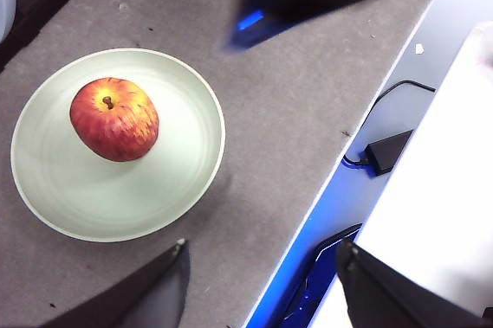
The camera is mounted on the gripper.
Would a gripper starting at the right edge of the image have less or more risk of hitting the plate at pixel [94, 198] than one at the left edge?
Answer: less
To grab the apple, should the operator jog the gripper to the right or left, as seen in the camera image?
Answer: left
